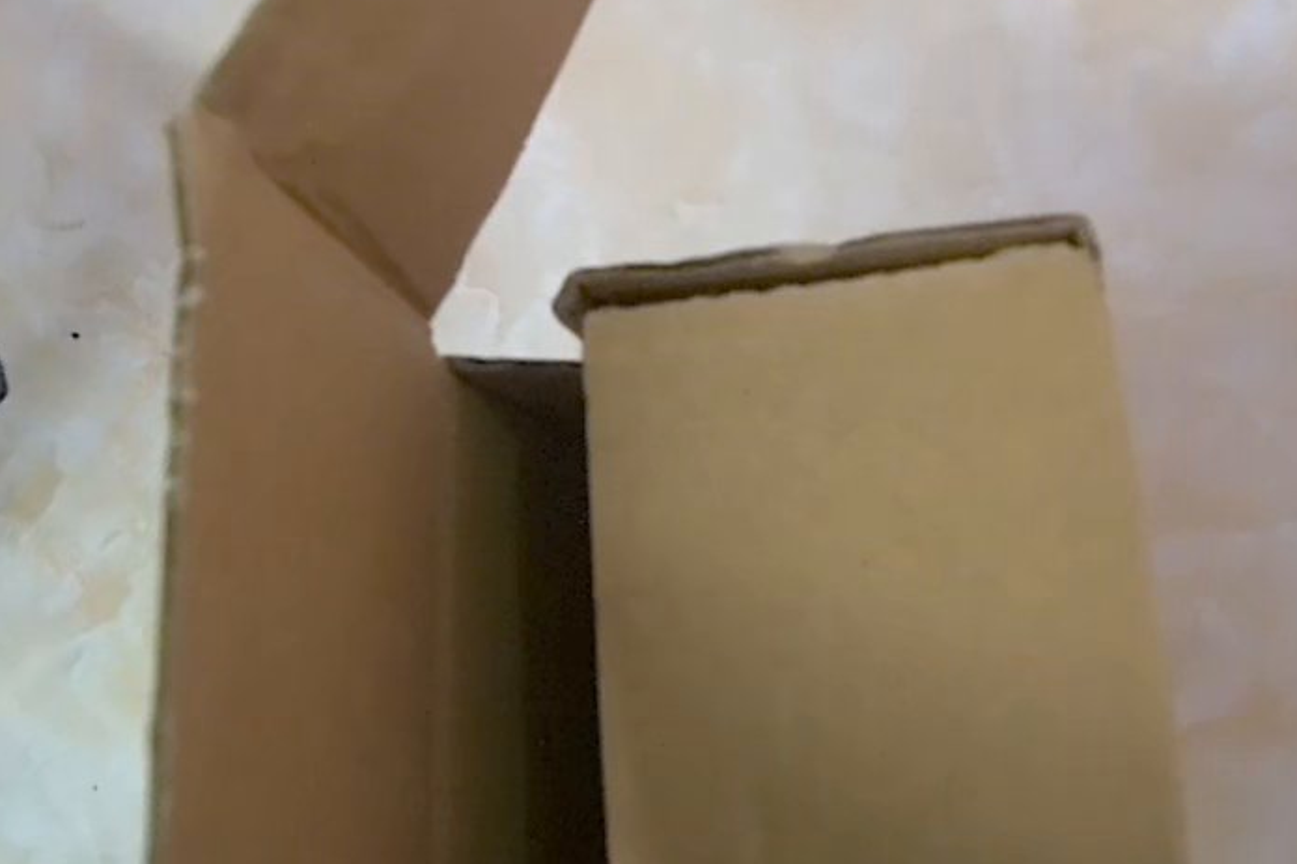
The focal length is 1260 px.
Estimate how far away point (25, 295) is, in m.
0.353
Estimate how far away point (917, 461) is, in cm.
9.3
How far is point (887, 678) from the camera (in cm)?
9.1
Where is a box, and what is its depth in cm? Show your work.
Pixel: (665, 829)
Endpoints: (163, 650), (1165, 681)
Size in pixels = sqrt((1165 - 163)^2 + (681 - 650)^2) = 1002 px
Real size: about 6.6 cm
Distance from the camera = focal length * real size / size in pixels = 1260 * 6.6 / 1002 = 8.3 cm
